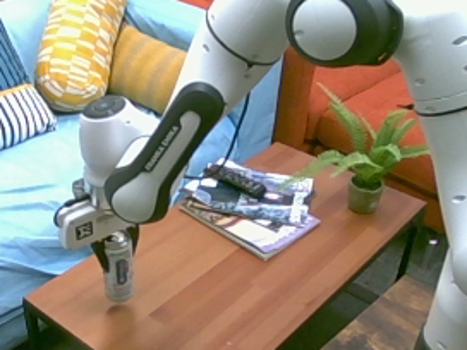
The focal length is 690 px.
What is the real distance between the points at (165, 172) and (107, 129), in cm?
13.3
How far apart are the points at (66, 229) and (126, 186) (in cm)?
19.8
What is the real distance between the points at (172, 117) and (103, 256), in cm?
39.7
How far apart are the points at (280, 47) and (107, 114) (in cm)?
28.3
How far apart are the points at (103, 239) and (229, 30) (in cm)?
47.8
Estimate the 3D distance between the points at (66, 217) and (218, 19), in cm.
42.5
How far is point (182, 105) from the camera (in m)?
0.872
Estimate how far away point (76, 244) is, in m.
1.143
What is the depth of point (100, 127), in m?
1.005
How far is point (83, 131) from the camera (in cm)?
102.1
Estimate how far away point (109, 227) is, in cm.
116.2
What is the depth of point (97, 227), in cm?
114.6
